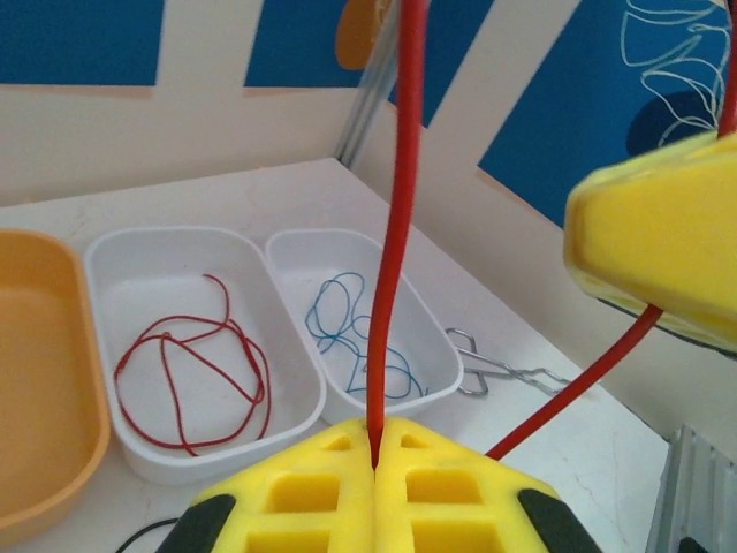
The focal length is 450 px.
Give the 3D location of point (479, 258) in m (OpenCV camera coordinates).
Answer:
(0.194, -0.030, 0.796)

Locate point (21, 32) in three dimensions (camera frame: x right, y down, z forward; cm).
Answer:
(-30.6, -21.3, 39.5)

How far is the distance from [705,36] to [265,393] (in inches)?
25.61

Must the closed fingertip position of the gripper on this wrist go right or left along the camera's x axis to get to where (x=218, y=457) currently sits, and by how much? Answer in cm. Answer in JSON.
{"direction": "left", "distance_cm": 10.5}

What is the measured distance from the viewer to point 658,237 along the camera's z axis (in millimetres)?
81

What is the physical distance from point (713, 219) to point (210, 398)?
1.324 feet

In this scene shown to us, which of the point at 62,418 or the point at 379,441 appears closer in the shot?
the point at 379,441

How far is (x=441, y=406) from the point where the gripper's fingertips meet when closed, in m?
0.44

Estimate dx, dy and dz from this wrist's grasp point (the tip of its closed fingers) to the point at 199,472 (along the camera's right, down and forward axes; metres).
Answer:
(-0.124, 0.108, 0.231)

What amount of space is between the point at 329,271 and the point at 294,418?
0.22 metres

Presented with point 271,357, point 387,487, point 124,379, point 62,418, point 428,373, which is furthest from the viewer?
point 428,373

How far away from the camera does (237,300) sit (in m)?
0.49

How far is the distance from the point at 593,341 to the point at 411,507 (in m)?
0.75

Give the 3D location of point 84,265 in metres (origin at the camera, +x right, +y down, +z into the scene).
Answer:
(-0.239, -0.009, 0.377)

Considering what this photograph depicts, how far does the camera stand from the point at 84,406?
35.2 centimetres

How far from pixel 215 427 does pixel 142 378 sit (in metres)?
0.08

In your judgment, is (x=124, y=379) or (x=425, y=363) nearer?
(x=124, y=379)

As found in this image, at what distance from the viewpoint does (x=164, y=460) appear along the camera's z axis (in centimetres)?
29.4

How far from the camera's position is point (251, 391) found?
0.43 m

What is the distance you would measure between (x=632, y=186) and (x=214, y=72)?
58.8 cm

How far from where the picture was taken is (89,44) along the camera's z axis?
0.44 m

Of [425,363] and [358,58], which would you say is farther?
[358,58]

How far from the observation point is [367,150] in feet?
2.84

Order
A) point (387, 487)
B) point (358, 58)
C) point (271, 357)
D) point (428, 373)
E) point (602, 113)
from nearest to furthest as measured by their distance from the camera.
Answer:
1. point (387, 487)
2. point (271, 357)
3. point (428, 373)
4. point (602, 113)
5. point (358, 58)

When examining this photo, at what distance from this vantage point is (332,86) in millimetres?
746

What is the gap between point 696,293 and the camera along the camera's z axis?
0.08 metres

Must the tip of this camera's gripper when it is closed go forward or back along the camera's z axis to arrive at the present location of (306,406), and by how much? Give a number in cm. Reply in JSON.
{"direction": "forward", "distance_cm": 30.1}
